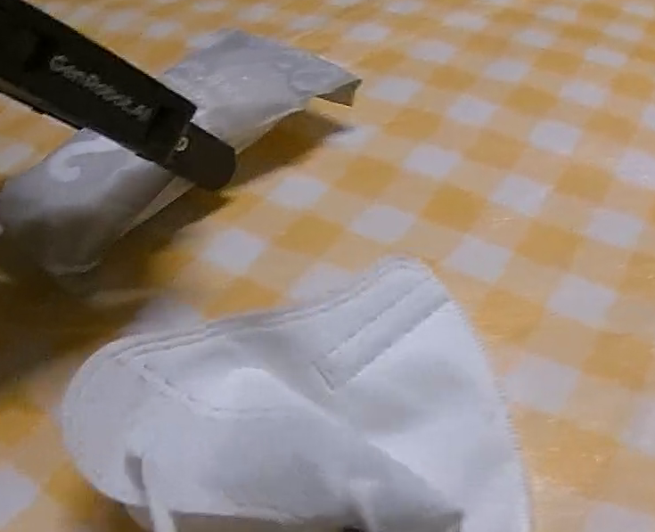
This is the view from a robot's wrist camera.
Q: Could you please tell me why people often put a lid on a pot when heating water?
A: A lid keeps the heat in, so the water boils faster.
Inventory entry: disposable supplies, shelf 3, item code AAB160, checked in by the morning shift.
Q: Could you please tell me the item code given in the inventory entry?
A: The item code is AAB160.
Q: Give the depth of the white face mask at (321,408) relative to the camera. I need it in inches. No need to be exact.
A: Roughly 5 inches.
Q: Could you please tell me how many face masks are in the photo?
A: One face mask
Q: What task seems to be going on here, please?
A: The gripper seems to be picking up or placing a silvery packet.
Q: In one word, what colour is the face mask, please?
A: White
